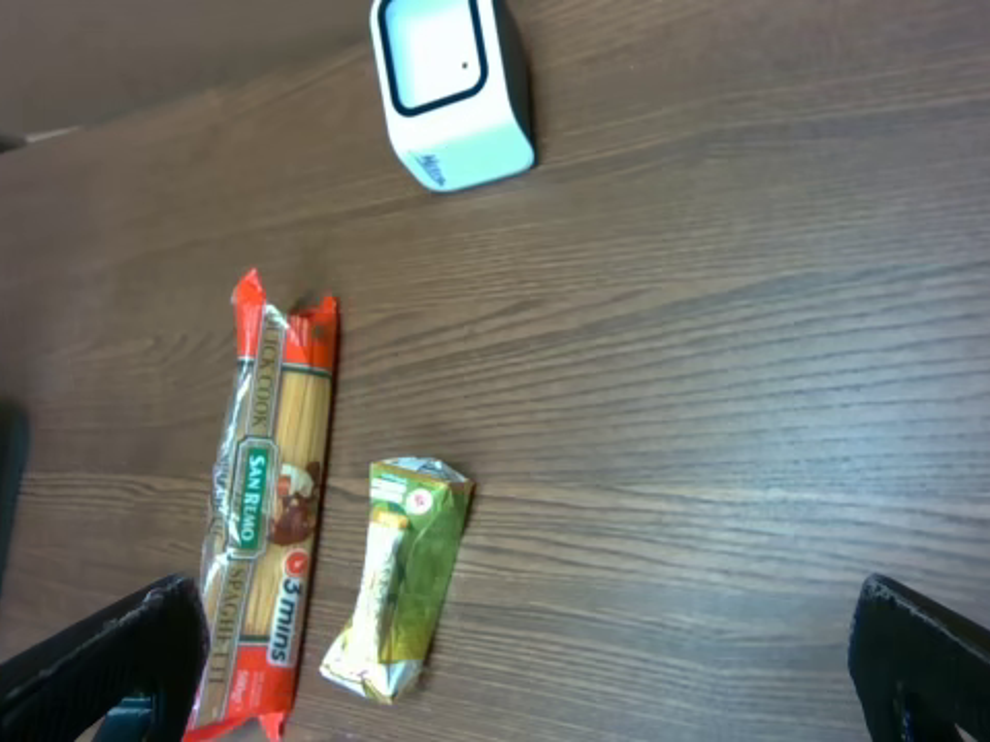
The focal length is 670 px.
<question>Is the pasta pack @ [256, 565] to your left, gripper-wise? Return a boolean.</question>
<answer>true</answer>
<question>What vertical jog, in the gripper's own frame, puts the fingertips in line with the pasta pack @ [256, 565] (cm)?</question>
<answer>down by 22.3cm</answer>
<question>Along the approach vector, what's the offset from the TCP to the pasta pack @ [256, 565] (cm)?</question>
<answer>26.5cm</answer>
